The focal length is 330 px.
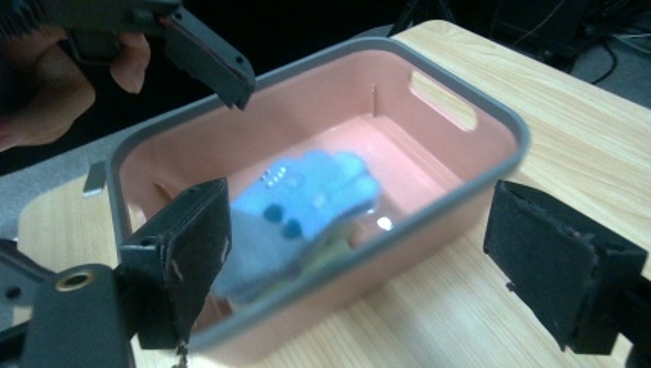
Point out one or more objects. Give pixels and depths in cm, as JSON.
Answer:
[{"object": "cloth", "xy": [307, 190], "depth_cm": 22.6}]

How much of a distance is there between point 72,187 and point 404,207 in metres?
0.356

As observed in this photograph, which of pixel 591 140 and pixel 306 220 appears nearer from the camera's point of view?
pixel 306 220

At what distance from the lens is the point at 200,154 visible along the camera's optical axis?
31.0cm

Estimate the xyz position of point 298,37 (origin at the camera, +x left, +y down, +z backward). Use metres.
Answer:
(0.108, -0.602, -1.370)

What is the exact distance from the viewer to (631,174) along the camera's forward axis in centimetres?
28.9

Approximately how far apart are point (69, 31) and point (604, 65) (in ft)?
5.696

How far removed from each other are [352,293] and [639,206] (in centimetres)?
24.6

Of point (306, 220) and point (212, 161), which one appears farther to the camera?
point (212, 161)

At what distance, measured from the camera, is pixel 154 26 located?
0.128 meters

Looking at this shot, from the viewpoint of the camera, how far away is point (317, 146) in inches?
13.99

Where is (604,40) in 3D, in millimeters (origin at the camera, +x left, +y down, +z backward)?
(-1179, -605, -1400)

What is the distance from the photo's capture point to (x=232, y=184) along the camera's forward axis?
335 mm

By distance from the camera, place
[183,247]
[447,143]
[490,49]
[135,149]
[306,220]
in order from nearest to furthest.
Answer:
[183,247], [306,220], [135,149], [447,143], [490,49]

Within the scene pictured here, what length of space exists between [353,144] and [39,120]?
0.258 m

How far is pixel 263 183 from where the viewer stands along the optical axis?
0.242 m

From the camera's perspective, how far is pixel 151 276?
0.199ft

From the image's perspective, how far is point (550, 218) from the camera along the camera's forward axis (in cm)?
7.1
